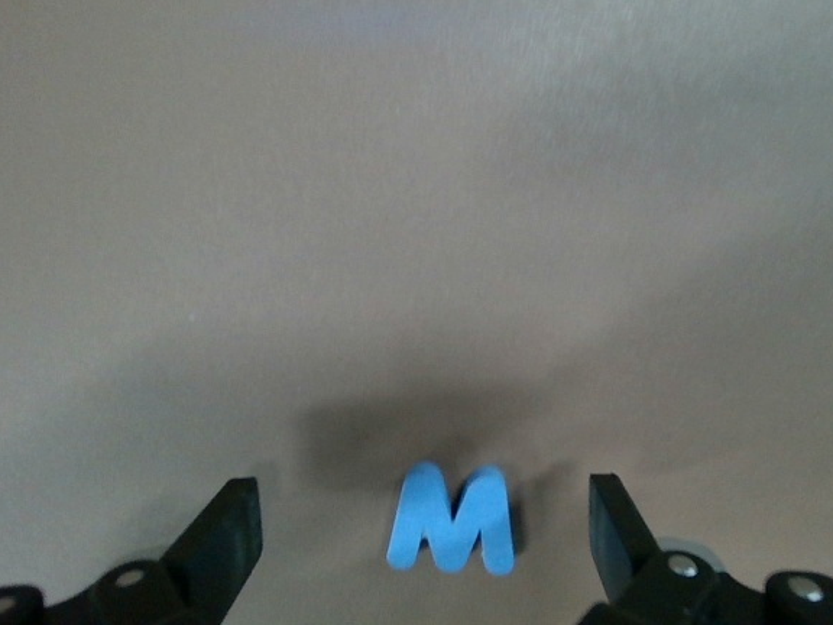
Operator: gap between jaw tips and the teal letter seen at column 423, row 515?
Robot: ~15 mm.
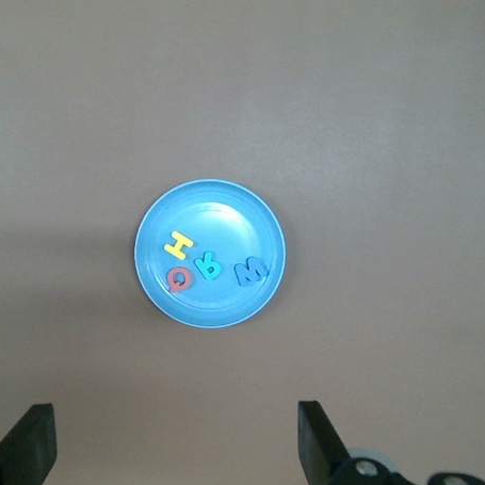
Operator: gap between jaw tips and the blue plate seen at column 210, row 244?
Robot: ~404 mm.
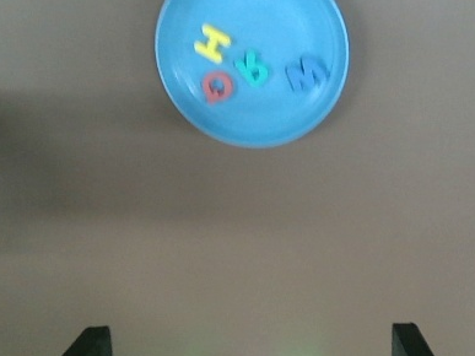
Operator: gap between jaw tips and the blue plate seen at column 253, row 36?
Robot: ~381 mm.
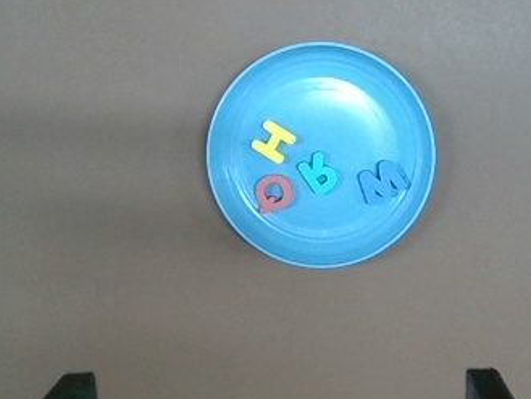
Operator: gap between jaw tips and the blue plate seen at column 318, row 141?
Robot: ~401 mm.
